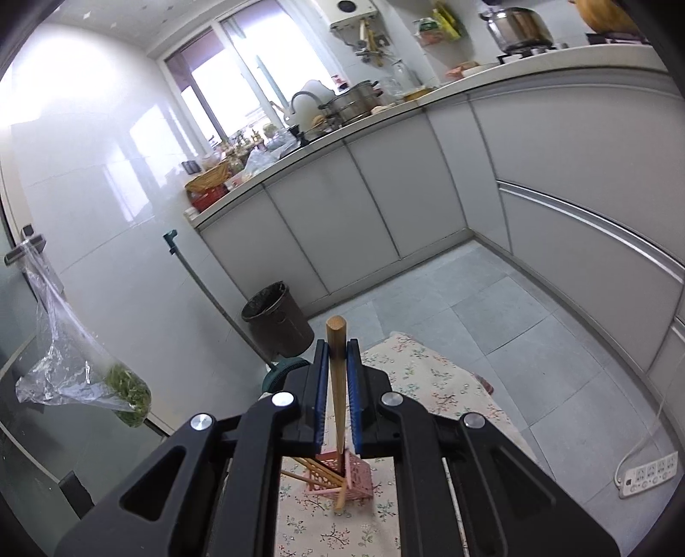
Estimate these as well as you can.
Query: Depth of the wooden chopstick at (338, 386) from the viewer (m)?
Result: Estimated at 0.13 m.
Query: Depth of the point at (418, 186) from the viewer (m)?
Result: Estimated at 1.14 m.
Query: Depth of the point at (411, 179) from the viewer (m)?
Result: Estimated at 1.12 m.
